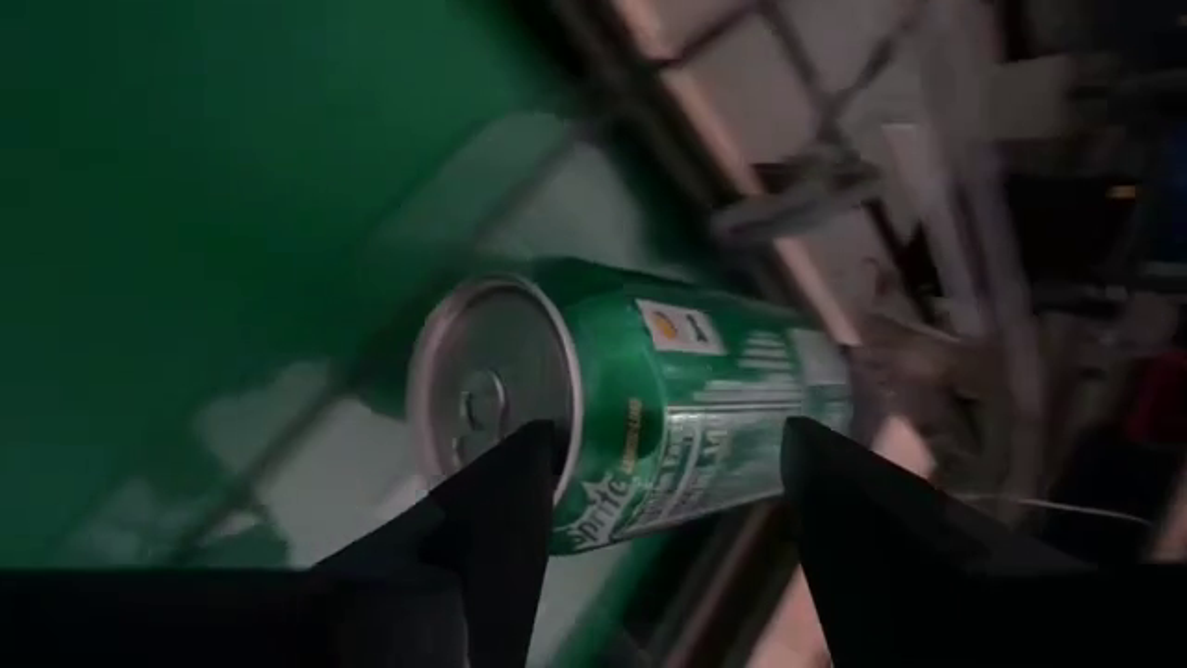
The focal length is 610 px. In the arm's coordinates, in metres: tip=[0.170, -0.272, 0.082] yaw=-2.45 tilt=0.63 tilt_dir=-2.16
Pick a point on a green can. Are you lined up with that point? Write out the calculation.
Green can: at (648, 418)
Spot straight below the gripper: (629, 429)
Error right in the picture ≈ 0.005 m
Error up in the picture ≈ 0.001 m
Picture right, in the arm's axes = (cos(yaw), sin(yaw)) = (cos(-2.45), sin(-2.45)) = (-0.770, -0.638)
Picture up, in the arm's axes = (-sin(yaw), cos(yaw)) = (0.638, -0.770)
Move = error right · picture right + error up · picture up = 0.005 · (-0.770, -0.638) + 0.001 · (0.638, -0.770) = (-0.003, -0.004) m
Goal = tip + move = (0.170, -0.272) + (-0.003, -0.004) = (0.167, -0.276) m
Length of the move = √((-0.003)² + (-0.004)²) = 0.005 m
Lined up (within 0.02 m)? 0.005 < 0.02, so yes
